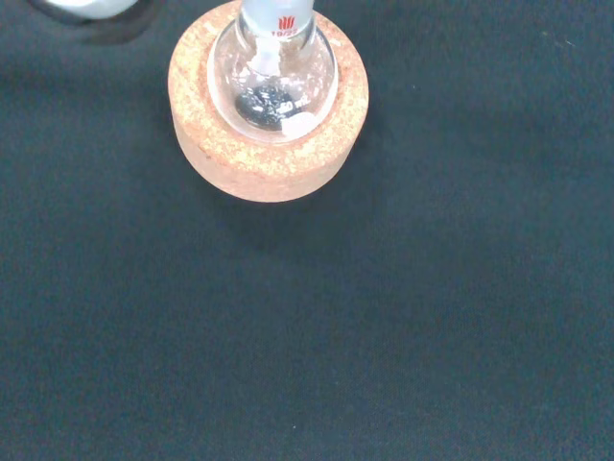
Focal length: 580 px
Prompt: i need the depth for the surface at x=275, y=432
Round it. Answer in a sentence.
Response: The estimated depth of the surface at x=275, y=432 from the camera is 0.22 m.

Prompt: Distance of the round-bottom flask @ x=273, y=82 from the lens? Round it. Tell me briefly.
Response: The scene depth at the round-bottom flask @ x=273, y=82 is 0.21 m.

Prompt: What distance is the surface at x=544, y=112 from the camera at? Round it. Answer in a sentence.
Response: The camera's distance to the surface at x=544, y=112 comes out to 0.28 m.

